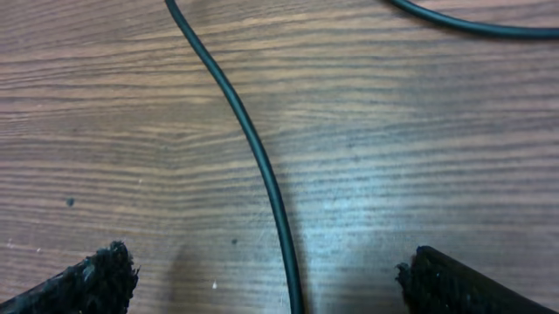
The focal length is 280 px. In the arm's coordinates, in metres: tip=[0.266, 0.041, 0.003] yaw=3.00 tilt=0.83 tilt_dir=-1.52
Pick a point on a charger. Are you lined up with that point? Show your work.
Charger: pixel (254, 148)
Where the gripper would land if lowered vertically: (281, 260)
Offset right in the picture ≈ -0.008 m
Offset up in the picture ≈ 0.040 m
Picture right, in the arm's axes = (cos(yaw), sin(yaw)) = (cos(3.00), sin(3.00)) = (-0.990, 0.141)
Picture up, in the arm's axes = (-sin(yaw), cos(yaw)) = (-0.141, -0.990)
Move = offset right × picture right + offset up × picture up = -0.008 × (-0.990, 0.141) + 0.040 × (-0.141, -0.990) = (0.002, -0.041) m
Target = tip + move = (0.266, 0.041) + (0.002, -0.041) = (0.268, 0.000) m
Length of the move = √(0.002² + (-0.041)²) = 0.041 m
Lined up (within 0.02 m)? 0.041 ≥ 0.02, so no
